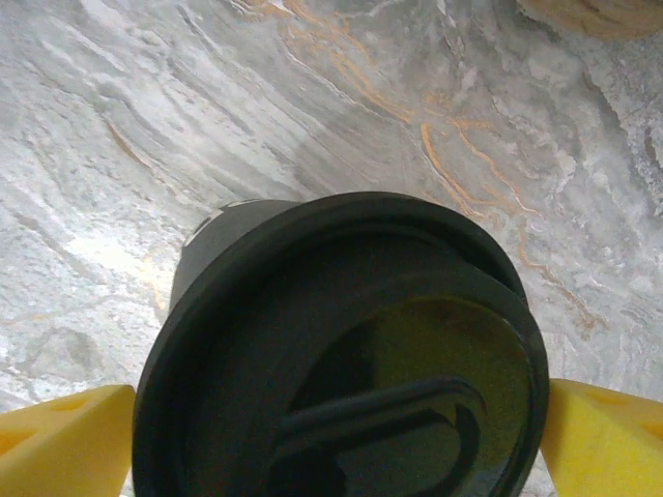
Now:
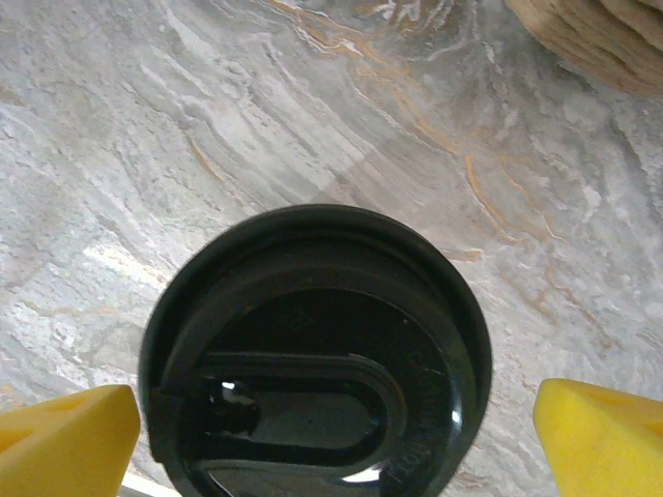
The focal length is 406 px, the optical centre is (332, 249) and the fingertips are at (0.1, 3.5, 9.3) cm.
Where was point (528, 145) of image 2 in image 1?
[491, 107]
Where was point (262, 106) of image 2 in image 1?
[185, 80]
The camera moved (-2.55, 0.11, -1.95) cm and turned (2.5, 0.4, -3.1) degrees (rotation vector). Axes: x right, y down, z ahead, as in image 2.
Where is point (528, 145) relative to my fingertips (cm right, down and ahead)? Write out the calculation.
In image 1: (491, 107)
Lens distortion: small
With the camera's turn undone = (491, 107) rotated by (-2.5, -0.4, 3.1) degrees = (492, 135)
Disparity in x = 492 - 528 = -36 px
Pixels from centre = 492 - 332 = 160 px
Depth = (focal length × move right - pixels from centre × move ahead) / disparity = (406 × (-2.55) - 160 × (-1.95)) / (-36) = (-1035.3 - (-312)) / (-36) = -723.3 / (-36) = 20.1 cm
Right of the camera = (x - centre x) × depth / focal length = (528 - 332) × 20.1 / 406 = 9.7 cm
Down from the camera = (y - centre y) × depth / focal length = (145 - 249) × 20.1 / 406 = -5.1 cm
From the fingertips = (right, down, depth) - fingertips = (9.7, -5.1, 20.1) - (0.1, 3.5, 9.3) = (9.6, -8.6, 10.8) cm
Would closing now pinch that exact spot? no
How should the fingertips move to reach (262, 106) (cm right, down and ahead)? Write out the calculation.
In image 1: (185, 80)
Lens distortion: small
With the camera's turn undone = (185, 80) rotated by (-2.5, -0.4, 3.1) degrees = (193, 92)
Disparity in x = 193 - 262 = -69 px
Pixels from centre = 193 - 332 = -139 px
Depth = (focal length × move right - pixels from centre × move ahead) / disparity = (406 × (-2.55) - (-139) × (-1.95)) / (-69) = (-1035.3 - 271.05) / (-69) = -1306.35 / (-69) = 18.9 cm
Right of the camera = (x - centre x) × depth / focal length = (262 - 332) × 18.9 / 406 = -3.3 cm
Down from the camera = (y - centre y) × depth / focal length = (106 - 249) × 18.9 / 406 = -6.7 cm
From the fingertips = (right, down, depth) - fingertips = (-3.3, -6.7, 18.9) - (0.1, 3.5, 9.3) = (-3.4, -10.2, 9.6) cm
Would closing now pinch that exact spot? no
